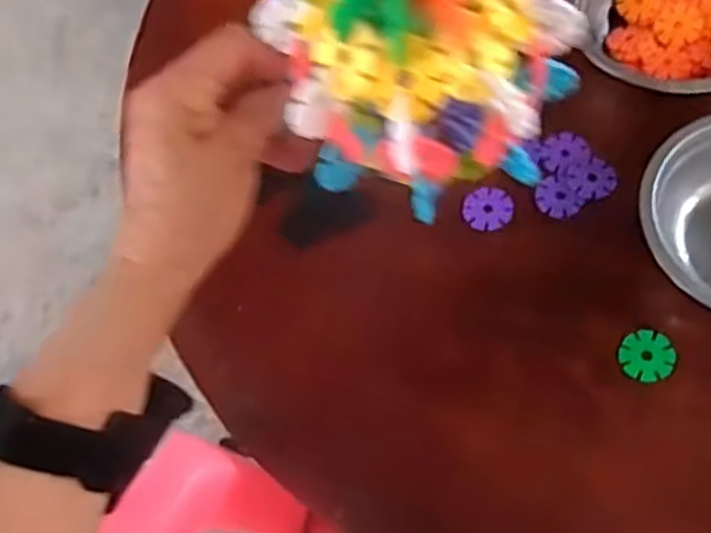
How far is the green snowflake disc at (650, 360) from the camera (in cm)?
47.9
